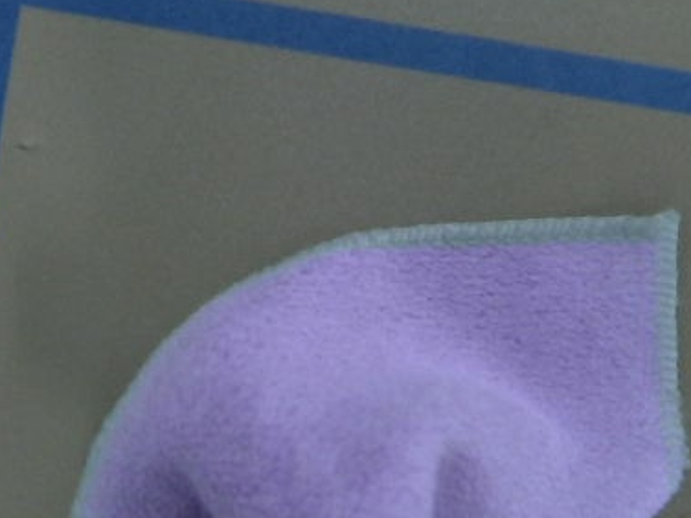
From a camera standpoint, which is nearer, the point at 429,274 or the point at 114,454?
the point at 114,454

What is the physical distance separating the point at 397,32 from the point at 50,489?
0.138 metres

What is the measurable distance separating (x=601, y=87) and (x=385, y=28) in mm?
54

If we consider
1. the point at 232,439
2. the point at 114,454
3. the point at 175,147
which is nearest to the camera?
the point at 232,439

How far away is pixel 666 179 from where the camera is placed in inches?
8.15

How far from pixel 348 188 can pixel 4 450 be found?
104mm

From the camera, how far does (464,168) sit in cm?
20.5

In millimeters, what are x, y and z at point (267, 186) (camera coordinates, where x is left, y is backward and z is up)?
(19, -203, 17)

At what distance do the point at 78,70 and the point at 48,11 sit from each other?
16 mm

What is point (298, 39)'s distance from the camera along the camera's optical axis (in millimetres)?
201

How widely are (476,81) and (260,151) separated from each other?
0.179 ft

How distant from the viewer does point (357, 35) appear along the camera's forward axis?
0.662 feet

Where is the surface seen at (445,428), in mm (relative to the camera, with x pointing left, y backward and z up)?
(-19, -167, -33)

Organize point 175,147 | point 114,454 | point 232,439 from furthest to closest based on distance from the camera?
point 175,147
point 114,454
point 232,439

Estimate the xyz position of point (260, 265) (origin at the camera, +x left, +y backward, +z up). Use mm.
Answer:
(21, -203, -2)

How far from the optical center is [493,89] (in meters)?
0.204

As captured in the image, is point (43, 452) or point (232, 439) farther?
point (43, 452)

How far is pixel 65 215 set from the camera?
0.658 feet

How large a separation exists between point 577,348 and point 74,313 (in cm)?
12.0

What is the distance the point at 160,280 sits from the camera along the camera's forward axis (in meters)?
0.202

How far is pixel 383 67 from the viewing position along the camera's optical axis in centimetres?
20.2

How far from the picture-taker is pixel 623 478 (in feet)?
0.646
